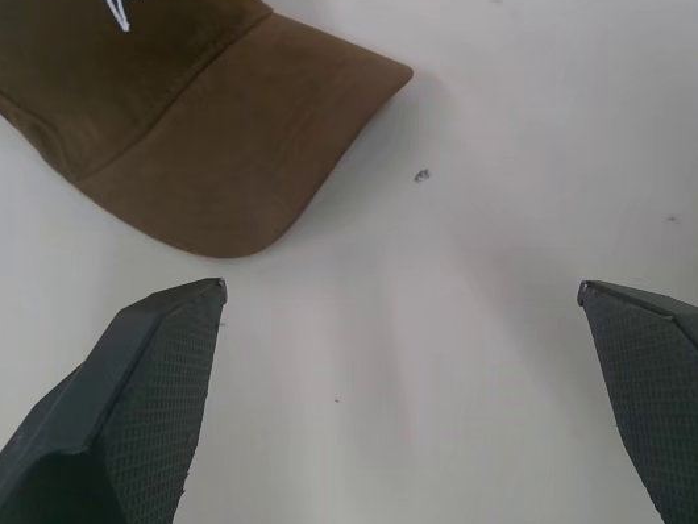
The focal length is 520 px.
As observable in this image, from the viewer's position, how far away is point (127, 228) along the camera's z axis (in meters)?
0.242

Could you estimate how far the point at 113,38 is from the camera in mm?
221

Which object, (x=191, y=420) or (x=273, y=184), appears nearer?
(x=191, y=420)

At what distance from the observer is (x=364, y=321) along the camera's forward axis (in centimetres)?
19.2

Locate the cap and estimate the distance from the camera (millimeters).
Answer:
(160, 83), 231 millimeters

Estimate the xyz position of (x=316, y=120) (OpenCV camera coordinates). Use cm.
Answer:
(-1.4, -6.1, 22.2)

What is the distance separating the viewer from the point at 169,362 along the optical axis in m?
0.074

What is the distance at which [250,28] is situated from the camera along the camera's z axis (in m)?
0.245

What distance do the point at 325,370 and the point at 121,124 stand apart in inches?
5.70

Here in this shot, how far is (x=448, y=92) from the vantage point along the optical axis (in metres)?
0.248

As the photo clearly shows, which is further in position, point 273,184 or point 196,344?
point 273,184

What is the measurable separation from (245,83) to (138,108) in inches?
1.92

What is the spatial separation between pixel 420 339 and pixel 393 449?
0.039 metres

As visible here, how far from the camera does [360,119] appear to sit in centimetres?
21.8

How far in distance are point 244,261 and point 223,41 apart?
10.4 cm

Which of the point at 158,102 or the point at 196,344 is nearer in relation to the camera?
the point at 196,344

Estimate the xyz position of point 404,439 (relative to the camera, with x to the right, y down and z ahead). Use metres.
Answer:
(0.019, 0.061, 0.178)

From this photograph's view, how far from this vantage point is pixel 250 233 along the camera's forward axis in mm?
219
